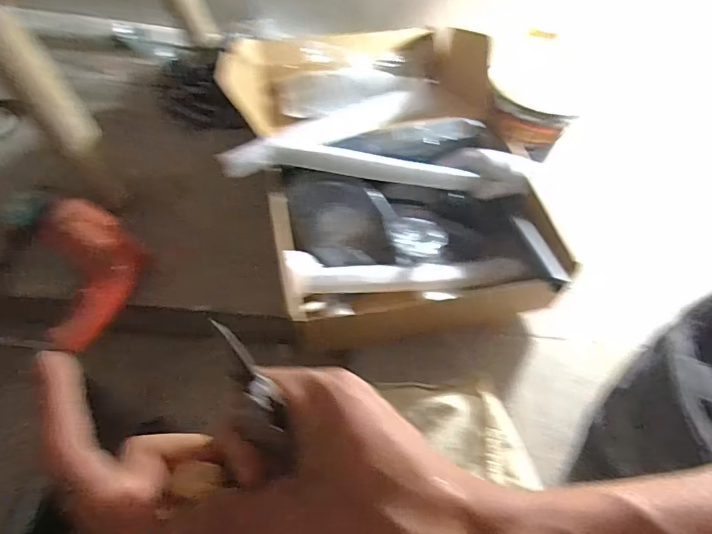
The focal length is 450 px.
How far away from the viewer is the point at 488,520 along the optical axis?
0.528ft

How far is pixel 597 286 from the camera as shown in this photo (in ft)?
3.239

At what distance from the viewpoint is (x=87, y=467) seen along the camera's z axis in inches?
7.28

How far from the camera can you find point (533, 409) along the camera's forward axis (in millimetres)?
588

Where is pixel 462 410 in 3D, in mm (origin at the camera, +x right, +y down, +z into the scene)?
(120, 161, 511)

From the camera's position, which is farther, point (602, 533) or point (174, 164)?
point (174, 164)

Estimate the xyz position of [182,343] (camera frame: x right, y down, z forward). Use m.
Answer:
(-0.280, 0.124, 0.733)

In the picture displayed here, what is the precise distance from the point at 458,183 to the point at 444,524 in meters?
0.565

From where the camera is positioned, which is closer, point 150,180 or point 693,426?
point 693,426

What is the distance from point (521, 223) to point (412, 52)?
1.555ft

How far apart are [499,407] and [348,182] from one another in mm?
360

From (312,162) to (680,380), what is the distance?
48.8cm

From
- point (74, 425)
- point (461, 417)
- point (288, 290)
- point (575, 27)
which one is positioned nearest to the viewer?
point (74, 425)

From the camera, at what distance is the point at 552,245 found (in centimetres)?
57.8

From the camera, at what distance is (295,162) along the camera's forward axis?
0.638 metres

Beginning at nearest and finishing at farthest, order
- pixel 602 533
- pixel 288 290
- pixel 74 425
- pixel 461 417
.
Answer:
pixel 602 533 → pixel 74 425 → pixel 461 417 → pixel 288 290

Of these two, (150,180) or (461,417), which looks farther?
(150,180)

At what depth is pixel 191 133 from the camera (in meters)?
0.834

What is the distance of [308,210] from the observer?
25.26 inches

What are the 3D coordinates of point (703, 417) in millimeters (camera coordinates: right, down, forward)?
(269, 116, 352)

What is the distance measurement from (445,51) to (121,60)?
721 millimetres

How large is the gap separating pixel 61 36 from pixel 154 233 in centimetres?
55.2

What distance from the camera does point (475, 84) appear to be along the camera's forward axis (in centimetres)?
89.9
